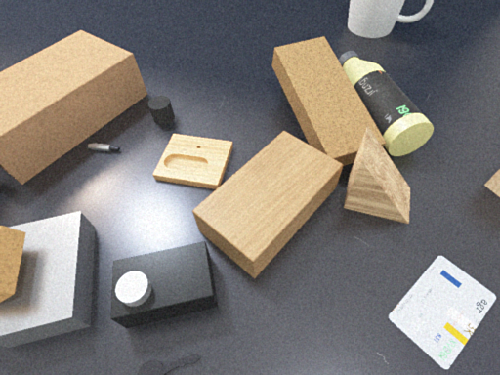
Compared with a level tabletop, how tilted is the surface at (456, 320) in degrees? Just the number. 0
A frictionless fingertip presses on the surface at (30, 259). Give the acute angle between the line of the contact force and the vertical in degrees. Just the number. 0
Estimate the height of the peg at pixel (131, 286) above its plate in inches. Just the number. 0.4
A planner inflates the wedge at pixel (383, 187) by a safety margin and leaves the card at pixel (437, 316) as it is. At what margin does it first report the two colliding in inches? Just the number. 1.6
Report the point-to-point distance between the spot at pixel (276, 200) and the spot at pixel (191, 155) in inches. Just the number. 5.3
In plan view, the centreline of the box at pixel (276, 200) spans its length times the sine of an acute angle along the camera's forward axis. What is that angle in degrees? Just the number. 48
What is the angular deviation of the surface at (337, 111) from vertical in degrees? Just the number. 76
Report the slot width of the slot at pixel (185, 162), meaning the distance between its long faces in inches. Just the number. 0.9
